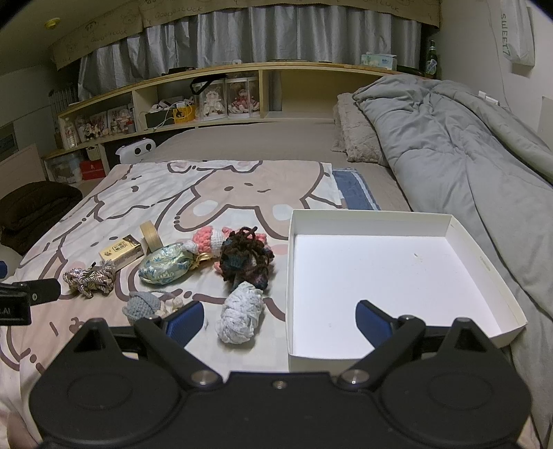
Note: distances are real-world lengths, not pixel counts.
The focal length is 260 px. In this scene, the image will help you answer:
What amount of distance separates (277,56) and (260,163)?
94.8 centimetres

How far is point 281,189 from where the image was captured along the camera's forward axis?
0.598 metres

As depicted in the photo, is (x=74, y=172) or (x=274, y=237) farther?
(x=74, y=172)

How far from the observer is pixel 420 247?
41.9 cm

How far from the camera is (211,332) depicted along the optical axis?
0.976 feet

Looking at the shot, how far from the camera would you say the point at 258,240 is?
348mm

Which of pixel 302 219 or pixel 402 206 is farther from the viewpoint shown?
pixel 402 206

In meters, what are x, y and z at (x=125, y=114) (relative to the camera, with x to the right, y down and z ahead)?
(-0.940, -0.751, 1.193)

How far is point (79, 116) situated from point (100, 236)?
4.855ft

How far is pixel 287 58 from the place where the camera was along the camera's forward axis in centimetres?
119.9

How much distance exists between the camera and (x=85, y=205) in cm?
54.8

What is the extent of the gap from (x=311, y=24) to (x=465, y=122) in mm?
1045

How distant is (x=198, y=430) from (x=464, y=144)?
0.767 metres

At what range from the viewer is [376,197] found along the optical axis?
60.7 centimetres

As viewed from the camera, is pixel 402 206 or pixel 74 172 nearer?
pixel 402 206

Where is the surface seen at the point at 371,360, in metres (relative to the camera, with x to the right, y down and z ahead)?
(0.024, 0.033, 0.062)

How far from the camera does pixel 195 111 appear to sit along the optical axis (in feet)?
3.984
